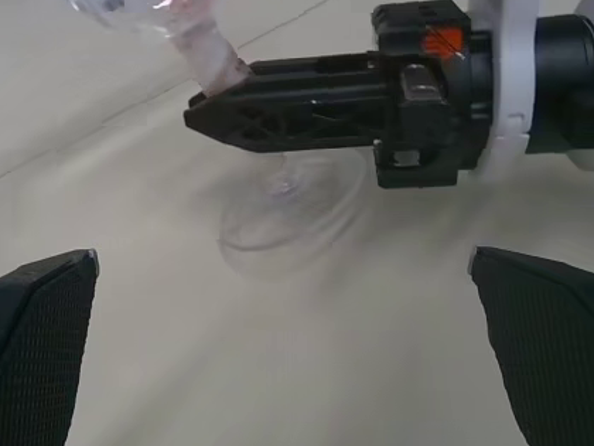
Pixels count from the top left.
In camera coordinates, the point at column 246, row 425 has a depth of 18 cm.
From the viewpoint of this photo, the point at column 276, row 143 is 20 cm away.
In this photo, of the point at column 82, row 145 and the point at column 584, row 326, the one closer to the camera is the point at column 584, row 326.
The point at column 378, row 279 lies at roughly 23 cm from the camera.
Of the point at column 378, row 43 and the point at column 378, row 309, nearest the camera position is the point at column 378, row 43.
